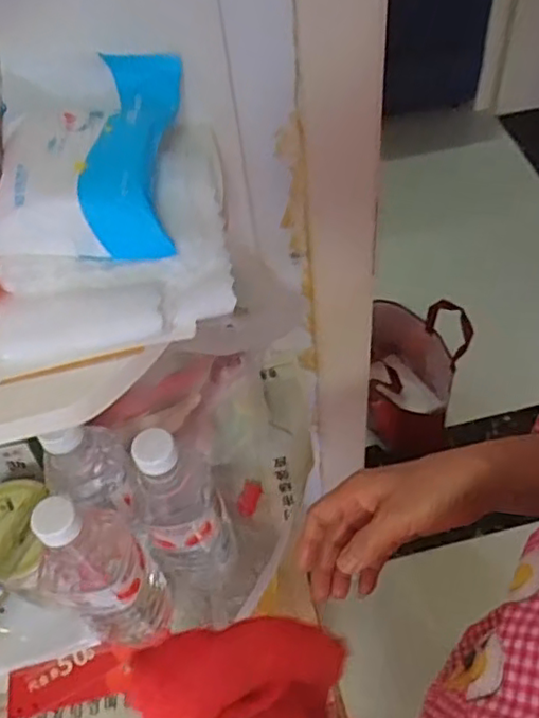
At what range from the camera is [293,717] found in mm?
450

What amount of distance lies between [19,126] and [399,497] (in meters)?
0.338

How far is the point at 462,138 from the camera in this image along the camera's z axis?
2.597 meters

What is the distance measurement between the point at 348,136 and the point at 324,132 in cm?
2.1

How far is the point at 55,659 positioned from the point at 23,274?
387mm

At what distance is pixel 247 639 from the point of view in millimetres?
449

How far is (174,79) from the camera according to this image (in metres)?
0.465

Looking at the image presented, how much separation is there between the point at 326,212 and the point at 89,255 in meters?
0.304

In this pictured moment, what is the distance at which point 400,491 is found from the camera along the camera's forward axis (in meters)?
0.450

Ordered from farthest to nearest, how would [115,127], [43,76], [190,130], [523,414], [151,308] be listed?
1. [523,414]
2. [190,130]
3. [43,76]
4. [115,127]
5. [151,308]

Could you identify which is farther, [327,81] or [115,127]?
[327,81]

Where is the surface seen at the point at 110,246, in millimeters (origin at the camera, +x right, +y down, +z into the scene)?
(-92, -66, 401)

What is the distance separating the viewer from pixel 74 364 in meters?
0.389

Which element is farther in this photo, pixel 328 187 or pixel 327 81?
pixel 328 187

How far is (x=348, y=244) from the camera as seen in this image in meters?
0.686

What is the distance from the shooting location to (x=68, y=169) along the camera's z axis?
0.396m

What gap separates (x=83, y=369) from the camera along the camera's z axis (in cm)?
38.8

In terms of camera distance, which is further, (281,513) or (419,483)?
(281,513)

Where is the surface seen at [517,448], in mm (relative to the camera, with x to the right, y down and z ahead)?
(166, 60, 445)

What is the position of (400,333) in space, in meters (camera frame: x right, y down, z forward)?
(0.316, -0.062, 1.603)

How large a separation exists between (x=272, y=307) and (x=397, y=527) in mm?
333

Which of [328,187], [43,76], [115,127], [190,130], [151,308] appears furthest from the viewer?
[328,187]

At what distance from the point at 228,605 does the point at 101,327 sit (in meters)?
0.352
